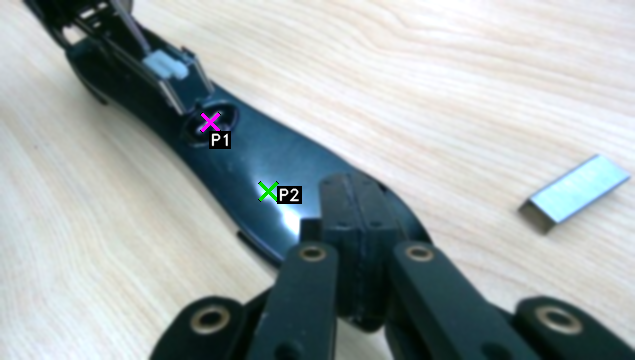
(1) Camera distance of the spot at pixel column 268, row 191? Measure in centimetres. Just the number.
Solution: 12.5
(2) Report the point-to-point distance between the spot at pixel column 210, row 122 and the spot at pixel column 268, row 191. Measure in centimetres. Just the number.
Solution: 4.7
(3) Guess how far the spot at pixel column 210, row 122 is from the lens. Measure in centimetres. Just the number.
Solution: 14.6
